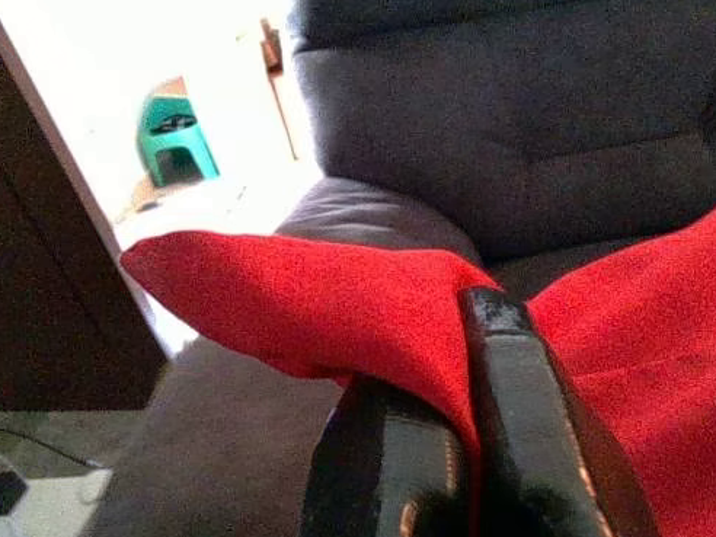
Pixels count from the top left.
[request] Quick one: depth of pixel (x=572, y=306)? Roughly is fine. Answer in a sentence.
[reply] It's 117mm away.
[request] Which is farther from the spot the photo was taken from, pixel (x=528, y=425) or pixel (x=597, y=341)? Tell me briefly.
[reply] Looks like pixel (x=597, y=341).
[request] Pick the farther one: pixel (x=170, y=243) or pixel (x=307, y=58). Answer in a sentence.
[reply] Pixel (x=307, y=58) lies farther out.
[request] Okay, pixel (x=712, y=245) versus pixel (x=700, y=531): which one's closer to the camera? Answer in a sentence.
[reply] Pixel (x=700, y=531) is closer.
